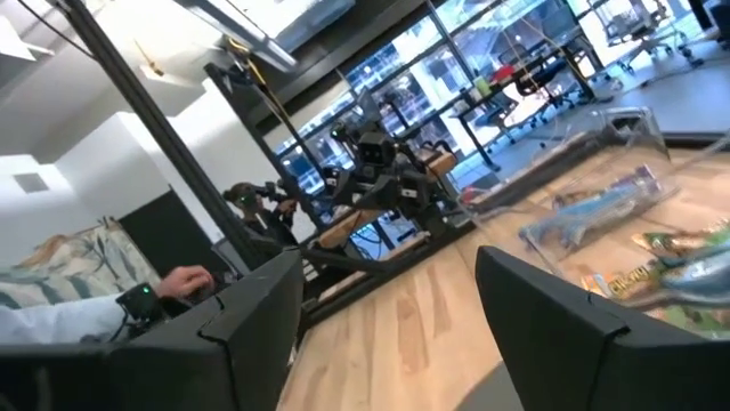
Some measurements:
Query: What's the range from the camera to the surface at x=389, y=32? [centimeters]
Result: 449.1 centimeters
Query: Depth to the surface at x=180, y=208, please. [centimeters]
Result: 328.2 centimeters
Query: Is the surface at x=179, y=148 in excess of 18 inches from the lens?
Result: yes
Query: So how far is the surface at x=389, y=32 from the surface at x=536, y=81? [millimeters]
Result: 1852 millimeters
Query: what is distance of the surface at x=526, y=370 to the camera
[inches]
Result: 3.2 inches
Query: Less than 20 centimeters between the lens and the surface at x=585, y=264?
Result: no
